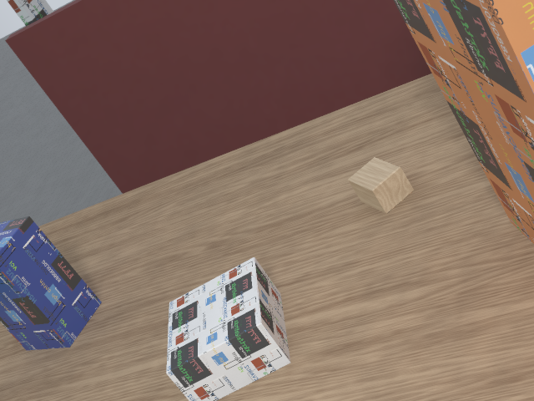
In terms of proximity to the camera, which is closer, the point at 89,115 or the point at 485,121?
the point at 485,121

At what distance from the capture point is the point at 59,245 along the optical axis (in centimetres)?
121.3

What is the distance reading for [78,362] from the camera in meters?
0.944

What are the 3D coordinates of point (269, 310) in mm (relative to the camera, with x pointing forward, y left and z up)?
(777, -2, -92)

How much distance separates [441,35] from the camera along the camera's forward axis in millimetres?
580

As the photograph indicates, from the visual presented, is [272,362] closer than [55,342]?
Yes

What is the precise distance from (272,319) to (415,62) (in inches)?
24.59

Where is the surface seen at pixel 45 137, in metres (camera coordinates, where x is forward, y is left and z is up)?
(3.913, 0.934, 0.266)

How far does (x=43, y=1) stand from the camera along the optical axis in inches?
102.68

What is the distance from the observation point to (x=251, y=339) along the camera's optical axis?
29.24 inches

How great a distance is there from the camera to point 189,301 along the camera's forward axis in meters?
0.822

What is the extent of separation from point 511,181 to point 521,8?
0.722 feet

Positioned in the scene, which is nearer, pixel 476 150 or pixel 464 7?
pixel 464 7

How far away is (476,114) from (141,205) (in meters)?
0.627

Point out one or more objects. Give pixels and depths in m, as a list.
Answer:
- box [226,333]: 0.750 m

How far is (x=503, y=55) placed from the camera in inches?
18.84

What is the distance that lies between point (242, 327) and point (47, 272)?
1.015 ft

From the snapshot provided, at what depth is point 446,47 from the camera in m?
0.586
